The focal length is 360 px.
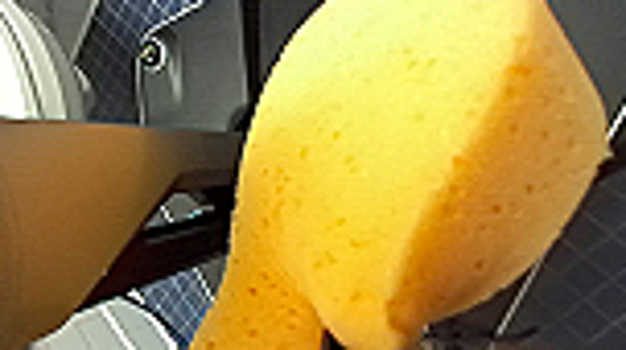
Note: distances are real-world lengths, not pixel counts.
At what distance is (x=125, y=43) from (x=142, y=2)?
12.3cm

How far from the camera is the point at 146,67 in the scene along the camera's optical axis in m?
0.59

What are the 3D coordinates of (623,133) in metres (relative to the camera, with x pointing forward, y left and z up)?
(0.329, -0.276, 0.037)

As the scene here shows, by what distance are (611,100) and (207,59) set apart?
0.49 m

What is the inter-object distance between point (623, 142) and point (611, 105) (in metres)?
0.04

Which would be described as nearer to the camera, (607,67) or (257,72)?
(607,67)

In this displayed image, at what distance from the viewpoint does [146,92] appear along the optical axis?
1.972 feet

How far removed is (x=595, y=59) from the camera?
13.21 inches

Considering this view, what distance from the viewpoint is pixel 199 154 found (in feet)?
0.60

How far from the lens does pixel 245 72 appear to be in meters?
0.51

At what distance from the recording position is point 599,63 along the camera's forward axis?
33.4 cm

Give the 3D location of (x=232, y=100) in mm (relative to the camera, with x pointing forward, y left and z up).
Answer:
(517, 116, 107)

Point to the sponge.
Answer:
(418,158)

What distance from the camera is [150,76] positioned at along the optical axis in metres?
0.59

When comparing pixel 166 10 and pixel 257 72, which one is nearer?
pixel 257 72

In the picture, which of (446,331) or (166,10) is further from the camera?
(166,10)

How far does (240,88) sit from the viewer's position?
51.2 centimetres
